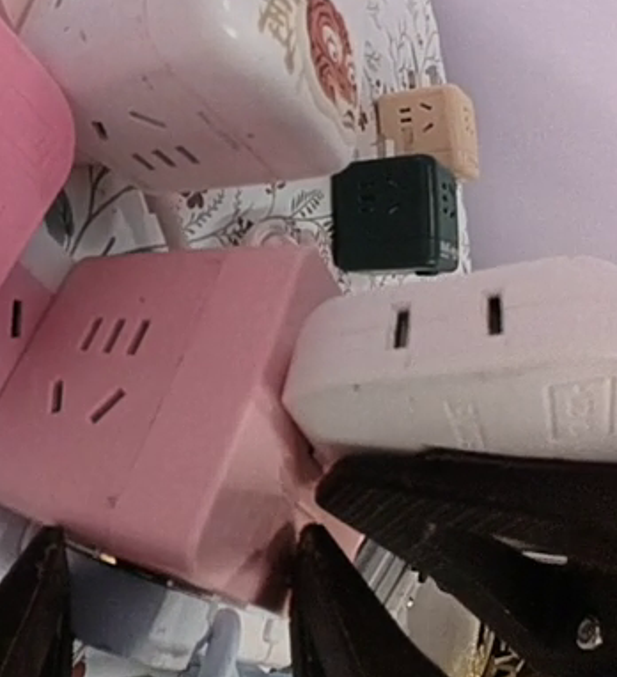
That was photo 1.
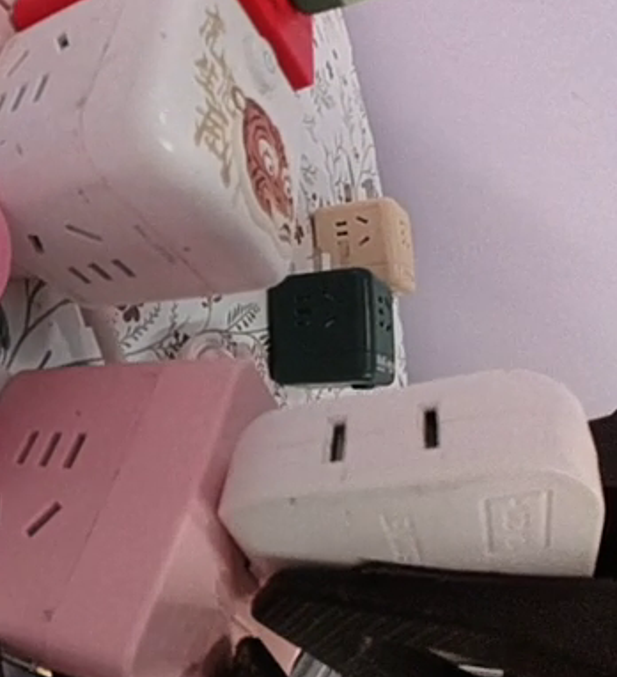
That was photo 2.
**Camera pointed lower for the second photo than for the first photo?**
No.

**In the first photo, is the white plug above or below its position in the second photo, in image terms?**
Above.

